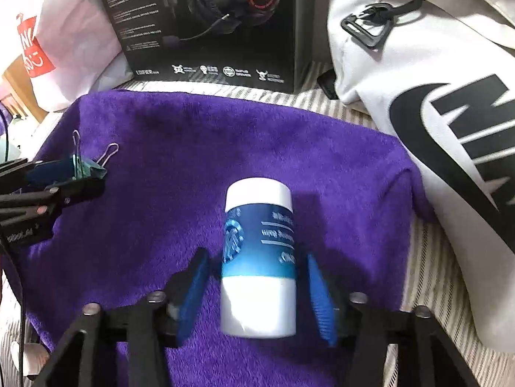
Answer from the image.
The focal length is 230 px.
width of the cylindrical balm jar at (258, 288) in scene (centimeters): 3
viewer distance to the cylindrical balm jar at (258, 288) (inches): 3
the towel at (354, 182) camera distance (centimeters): 13
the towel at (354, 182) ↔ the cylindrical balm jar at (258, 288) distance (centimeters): 9
